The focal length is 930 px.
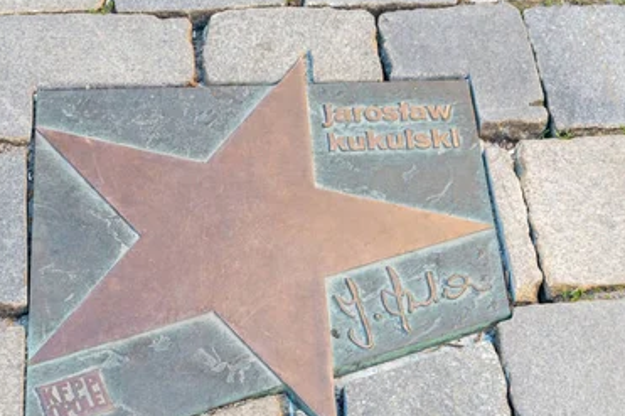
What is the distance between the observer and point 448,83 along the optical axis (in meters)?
2.71

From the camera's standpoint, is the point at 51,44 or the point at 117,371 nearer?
the point at 117,371

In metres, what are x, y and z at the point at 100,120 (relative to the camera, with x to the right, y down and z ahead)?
(-0.59, -0.24, 2.55)

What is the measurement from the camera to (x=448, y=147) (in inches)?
102

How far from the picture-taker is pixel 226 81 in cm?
268

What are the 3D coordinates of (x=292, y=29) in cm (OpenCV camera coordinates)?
(-6, -53, 280)

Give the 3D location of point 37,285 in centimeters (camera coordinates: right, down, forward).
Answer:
(-69, 19, 229)

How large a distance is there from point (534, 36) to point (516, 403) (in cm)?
116

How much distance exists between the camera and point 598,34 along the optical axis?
2.88 meters

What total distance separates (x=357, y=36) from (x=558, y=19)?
2.04 feet

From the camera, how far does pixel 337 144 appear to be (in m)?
2.55

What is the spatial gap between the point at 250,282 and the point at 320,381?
0.30 metres

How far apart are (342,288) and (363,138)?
0.46 meters

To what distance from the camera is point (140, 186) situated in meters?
2.42

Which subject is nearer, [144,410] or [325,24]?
[144,410]

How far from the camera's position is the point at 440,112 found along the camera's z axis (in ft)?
8.68

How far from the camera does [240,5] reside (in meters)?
2.85

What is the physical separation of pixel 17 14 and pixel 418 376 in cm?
158

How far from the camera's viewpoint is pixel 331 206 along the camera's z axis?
243cm

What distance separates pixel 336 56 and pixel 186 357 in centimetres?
104
